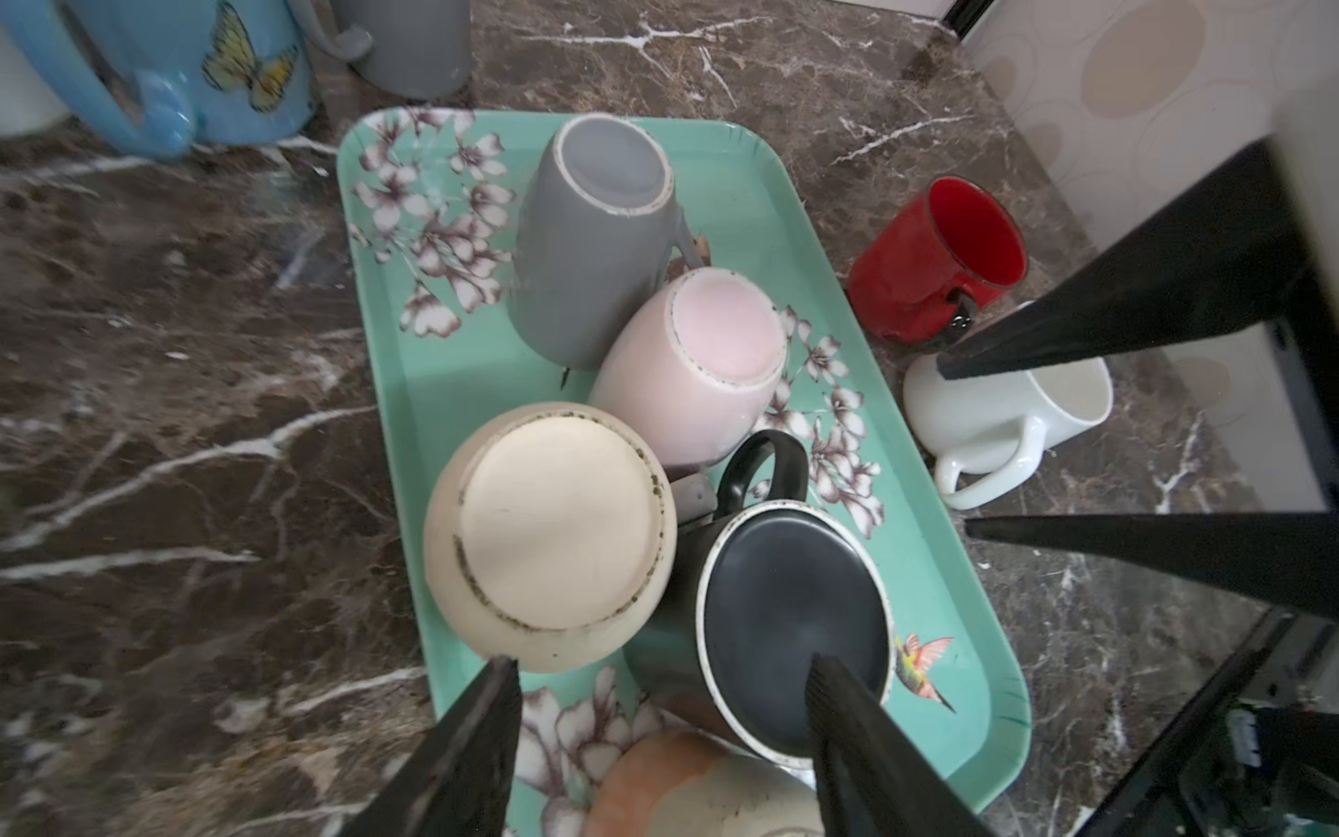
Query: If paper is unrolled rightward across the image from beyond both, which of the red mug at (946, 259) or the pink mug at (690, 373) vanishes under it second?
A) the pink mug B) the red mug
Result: B
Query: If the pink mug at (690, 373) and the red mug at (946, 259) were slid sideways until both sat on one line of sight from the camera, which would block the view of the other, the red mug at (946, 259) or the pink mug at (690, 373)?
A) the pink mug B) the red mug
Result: A
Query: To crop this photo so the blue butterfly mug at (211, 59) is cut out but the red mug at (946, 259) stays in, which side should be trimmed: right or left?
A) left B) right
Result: A
